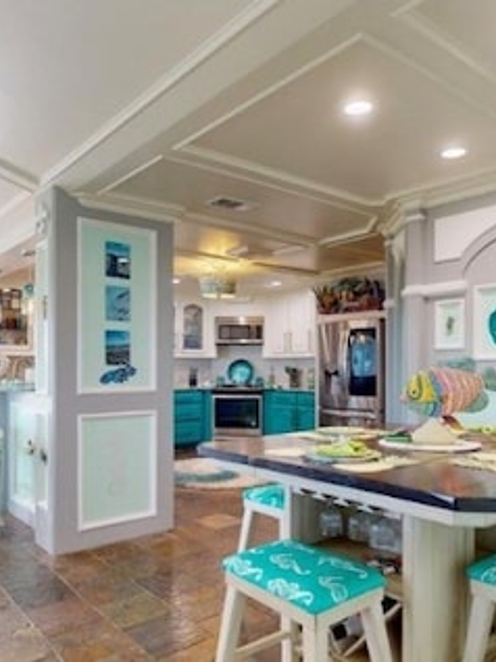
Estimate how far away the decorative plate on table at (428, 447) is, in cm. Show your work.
Opposite edges: (379, 446), (482, 447)
Physical size ≈ 36.9 cm
Size in the image = √((482 - 379)² + (447 - 446)²) = 103 px
Focal length ≈ 550 px
Depth = focal length × physical size / size in the image = 550 × 36.9 / 103 = 197.0 cm
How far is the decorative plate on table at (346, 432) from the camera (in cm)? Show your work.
Opposite edges: (314, 430), (384, 434)
Physical size ≈ 30.3 cm
Size in the image = √((384 - 314)² + (434 - 430)²) = 70 px
Depth = focal length × physical size / size in the image = 550 × 30.3 / 70 = 238.1 cm
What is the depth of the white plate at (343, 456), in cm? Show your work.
Opposite edges: (304, 456), (382, 456)
Physical size ≈ 24.8 cm
Size in the image = 382 - 304 = 78 px
Depth = focal length × physical size / size in the image = 550 × 24.8 / 78 = 174.9 cm
